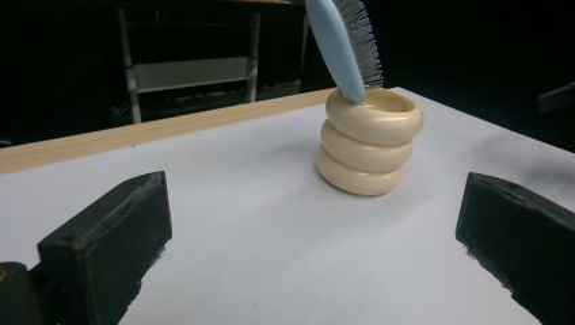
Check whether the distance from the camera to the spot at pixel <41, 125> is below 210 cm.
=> yes
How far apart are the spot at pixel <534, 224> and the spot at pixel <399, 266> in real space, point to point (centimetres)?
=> Around 20.6 cm, point to point.
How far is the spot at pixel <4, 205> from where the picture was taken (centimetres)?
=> 25.4 cm, roughly.
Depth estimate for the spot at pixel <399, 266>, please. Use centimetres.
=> Estimated at 25.4 cm.
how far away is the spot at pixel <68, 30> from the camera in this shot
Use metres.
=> The spot at pixel <68, 30> sits about 1.084 m away.
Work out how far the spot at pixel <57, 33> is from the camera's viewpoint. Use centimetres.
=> Maybe 107.7 cm.
